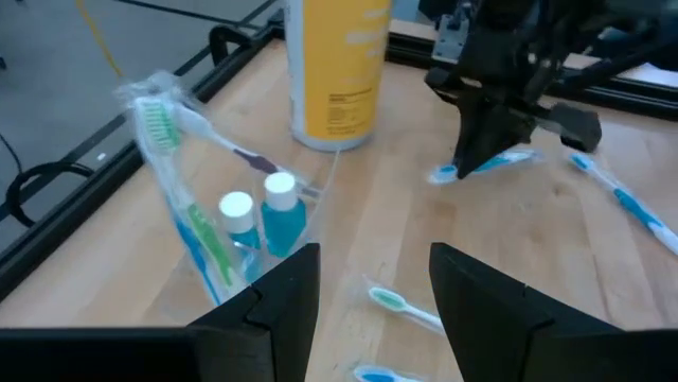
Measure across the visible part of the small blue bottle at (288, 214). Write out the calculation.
Actual span ≈ 3.3 cm
Edges: (262, 214), (305, 214)
Span in the image = 305 - 262 = 43 px
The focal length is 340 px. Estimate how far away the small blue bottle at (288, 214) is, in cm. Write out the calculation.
Distance = focal length × actual span / span in the image = 340 × 3.3 / 43 = 26.1 cm
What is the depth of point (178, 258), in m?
0.308
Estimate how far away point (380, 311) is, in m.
0.287
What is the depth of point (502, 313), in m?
0.066
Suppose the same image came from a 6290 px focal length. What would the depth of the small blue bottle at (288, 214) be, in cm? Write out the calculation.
Distance = focal length × actual span / span in the image = 6290 × 3.3 / 43 = 482.7 cm
